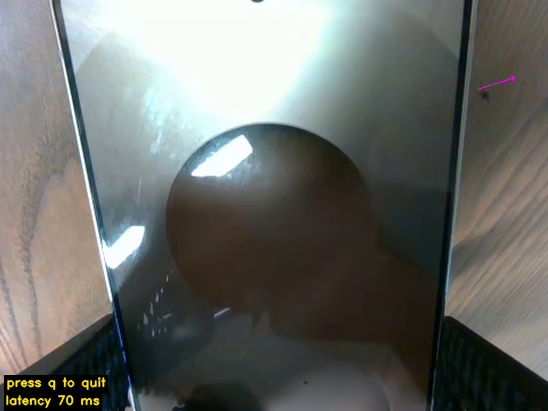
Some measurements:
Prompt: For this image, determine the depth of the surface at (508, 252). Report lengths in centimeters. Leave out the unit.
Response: 26.2

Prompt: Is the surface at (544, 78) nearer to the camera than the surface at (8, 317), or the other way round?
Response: surface at (544, 78)

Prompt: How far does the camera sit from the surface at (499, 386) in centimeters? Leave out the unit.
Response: 6.4

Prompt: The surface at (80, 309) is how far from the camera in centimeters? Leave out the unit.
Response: 23.3

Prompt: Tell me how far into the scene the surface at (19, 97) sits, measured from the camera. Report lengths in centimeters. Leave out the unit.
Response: 15.1

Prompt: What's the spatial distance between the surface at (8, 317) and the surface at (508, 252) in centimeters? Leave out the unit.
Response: 33.5

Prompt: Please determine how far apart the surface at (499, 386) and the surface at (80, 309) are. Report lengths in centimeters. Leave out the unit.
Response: 23.5

